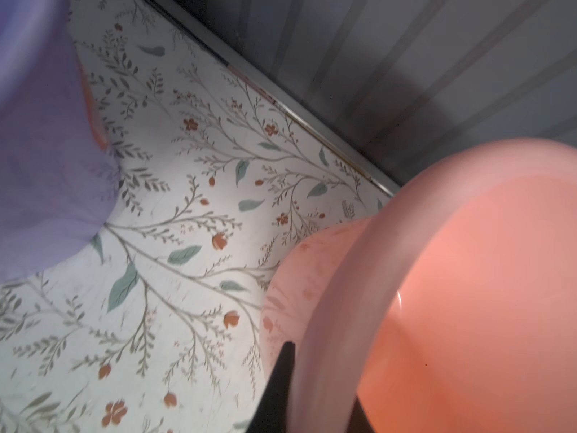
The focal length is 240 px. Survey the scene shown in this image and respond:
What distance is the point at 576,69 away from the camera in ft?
0.582

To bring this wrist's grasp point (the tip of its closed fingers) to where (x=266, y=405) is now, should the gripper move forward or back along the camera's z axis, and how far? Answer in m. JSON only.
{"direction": "back", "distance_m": 0.030}

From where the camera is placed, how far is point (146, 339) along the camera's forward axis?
8.75 inches

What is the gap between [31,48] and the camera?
0.081m

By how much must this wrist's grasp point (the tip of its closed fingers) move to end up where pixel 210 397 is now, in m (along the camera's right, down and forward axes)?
(-0.077, 0.102, 0.130)

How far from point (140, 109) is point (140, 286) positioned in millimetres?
169

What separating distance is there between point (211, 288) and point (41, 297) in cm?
12.6

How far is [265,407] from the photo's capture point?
6.5 centimetres

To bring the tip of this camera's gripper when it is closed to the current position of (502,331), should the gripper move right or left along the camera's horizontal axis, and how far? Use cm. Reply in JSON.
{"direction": "right", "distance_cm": 13.2}

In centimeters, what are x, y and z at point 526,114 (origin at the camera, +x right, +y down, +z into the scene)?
(23.2, -9.3, 21.8)

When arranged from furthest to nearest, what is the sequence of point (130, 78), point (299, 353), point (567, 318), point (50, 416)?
point (130, 78), point (50, 416), point (567, 318), point (299, 353)

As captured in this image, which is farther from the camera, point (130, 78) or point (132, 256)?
point (130, 78)

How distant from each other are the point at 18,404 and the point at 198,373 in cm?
11.9

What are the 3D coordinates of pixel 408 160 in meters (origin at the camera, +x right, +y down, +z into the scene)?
(0.174, -0.076, 0.339)

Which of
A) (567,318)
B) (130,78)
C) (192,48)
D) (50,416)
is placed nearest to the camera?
(567,318)

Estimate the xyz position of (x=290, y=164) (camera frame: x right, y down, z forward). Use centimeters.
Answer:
(0.4, -6.1, 30.8)

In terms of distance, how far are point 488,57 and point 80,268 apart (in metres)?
0.395

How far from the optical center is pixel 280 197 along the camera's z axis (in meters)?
0.293

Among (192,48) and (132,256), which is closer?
(132,256)

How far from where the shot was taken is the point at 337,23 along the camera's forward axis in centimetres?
25.0

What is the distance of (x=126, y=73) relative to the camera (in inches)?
10.70

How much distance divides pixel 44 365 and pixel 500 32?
43.7cm

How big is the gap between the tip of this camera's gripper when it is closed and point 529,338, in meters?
0.147

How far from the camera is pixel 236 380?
23.5cm

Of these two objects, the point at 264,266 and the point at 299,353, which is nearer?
the point at 299,353

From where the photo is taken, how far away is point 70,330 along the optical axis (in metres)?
0.209

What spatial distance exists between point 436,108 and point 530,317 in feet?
0.700
